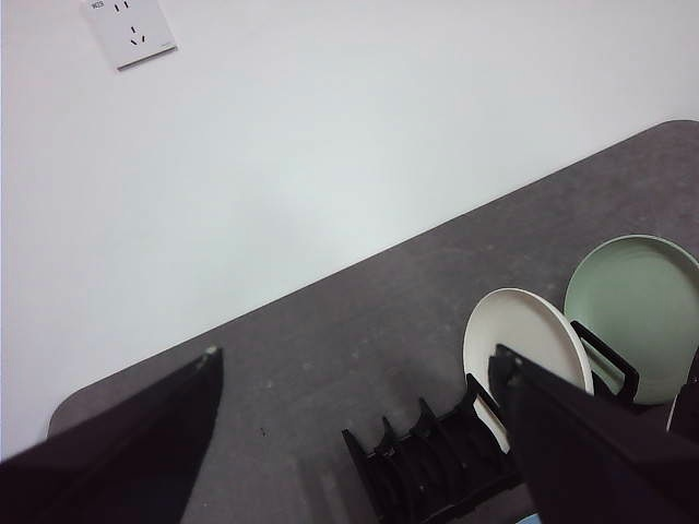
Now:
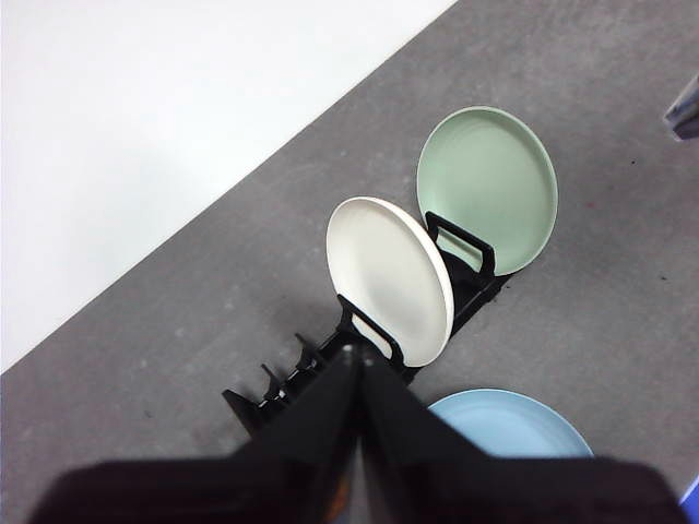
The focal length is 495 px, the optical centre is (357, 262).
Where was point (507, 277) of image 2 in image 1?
[646, 408]
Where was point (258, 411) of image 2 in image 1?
[366, 460]
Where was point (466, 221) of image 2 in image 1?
[613, 341]
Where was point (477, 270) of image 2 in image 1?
[615, 393]
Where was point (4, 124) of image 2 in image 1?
[230, 158]
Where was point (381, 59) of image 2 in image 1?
[545, 172]
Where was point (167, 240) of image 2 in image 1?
[313, 283]
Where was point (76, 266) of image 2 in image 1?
[237, 285]
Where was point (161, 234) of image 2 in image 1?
[310, 276]
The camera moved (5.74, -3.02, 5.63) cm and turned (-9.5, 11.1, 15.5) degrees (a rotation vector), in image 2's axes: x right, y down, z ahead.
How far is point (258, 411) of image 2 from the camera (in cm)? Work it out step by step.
In image 1: (366, 460)
Lens distortion: small
Corrected for the turn = (366, 460) rotated by (9.5, -11.1, -15.5) degrees = (312, 375)
Parallax in x = 312 − 258 = 54 px
Pixels from centre = 312 − 357 = -45 px
Depth = (focal length × move right − pixels from centre × move ahead) / parallax = (495 × 5.74 − (-45) × 5.63) / 54 = (2841.3 − (-253.35)) / 54 = 3094.65 / 54 = 57.3 cm
